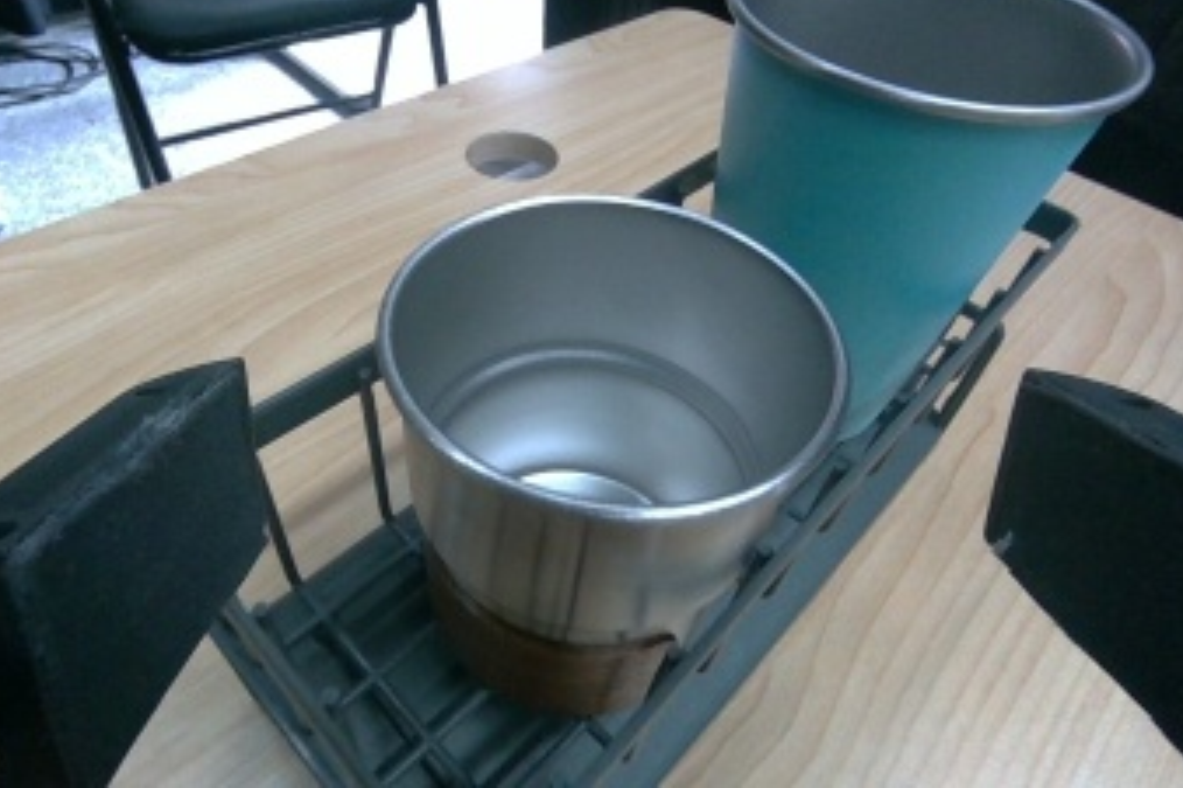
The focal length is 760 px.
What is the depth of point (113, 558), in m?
0.065
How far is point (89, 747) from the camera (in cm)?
6.3
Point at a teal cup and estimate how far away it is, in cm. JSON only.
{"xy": [932, 75], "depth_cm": 19.6}
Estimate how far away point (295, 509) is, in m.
0.249
